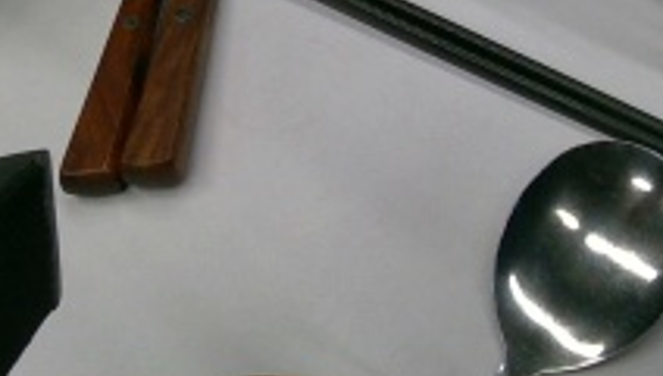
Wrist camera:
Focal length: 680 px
- camera range to the knife seen at (198, 29) (meters): 0.20
- farther from camera (the point at (336, 302) vs the point at (570, 10)): point at (570, 10)
- more distant of the point at (92, 101) / the point at (451, 346): point at (92, 101)
- more distant: the point at (170, 101) or the point at (480, 308): point at (170, 101)
- the steel spoon seen at (595, 252) depth value (meters): 0.14
- the point at (539, 374) observed depth (meters): 0.14
